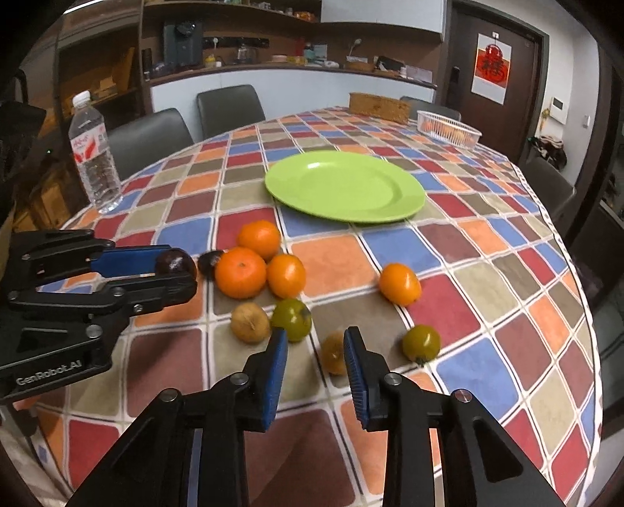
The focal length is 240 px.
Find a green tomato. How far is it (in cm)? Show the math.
Location: (291, 316)
Endpoints: (276, 305), (309, 333)
Size in the image = √((309 − 276)² + (333 − 305)²) = 43 px
Physical size ≈ 2.8 cm
Depth = focal length × physical size ÷ size in the image = 240 × 2.8 ÷ 43 = 15.6 cm
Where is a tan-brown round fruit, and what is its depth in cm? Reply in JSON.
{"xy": [250, 324], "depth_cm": 14.7}
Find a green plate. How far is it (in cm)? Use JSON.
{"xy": [336, 185], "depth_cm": 32.1}
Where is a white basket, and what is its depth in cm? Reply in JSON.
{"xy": [434, 125], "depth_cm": 66.9}
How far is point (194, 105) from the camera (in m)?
0.822
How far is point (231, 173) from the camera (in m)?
0.360
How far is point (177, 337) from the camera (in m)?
0.157
